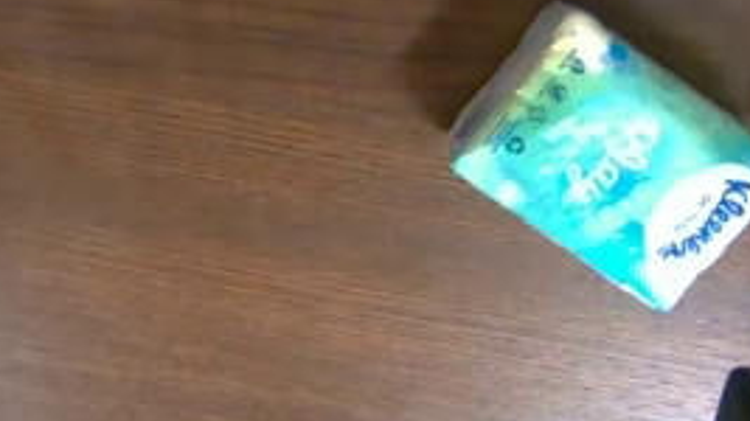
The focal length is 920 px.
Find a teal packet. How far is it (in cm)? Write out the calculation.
Position in the image: (591, 144)
Edge pixels: (496, 75), (729, 241)
Size in the image = √((729 − 496)² + (241 − 75)²) = 286 px
Actual size ≈ 7.5 cm
Depth = focal length × actual size ÷ size in the image = 920 × 7.5 ÷ 286 = 24.1 cm
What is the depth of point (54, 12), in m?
0.267
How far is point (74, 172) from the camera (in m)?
0.279
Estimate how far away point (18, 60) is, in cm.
27.1
